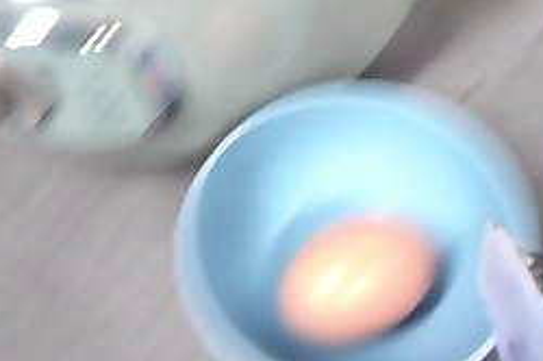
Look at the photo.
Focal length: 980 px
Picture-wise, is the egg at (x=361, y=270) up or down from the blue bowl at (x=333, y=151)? Down.
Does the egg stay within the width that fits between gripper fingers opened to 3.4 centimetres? No.
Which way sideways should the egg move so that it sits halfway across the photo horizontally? Left.
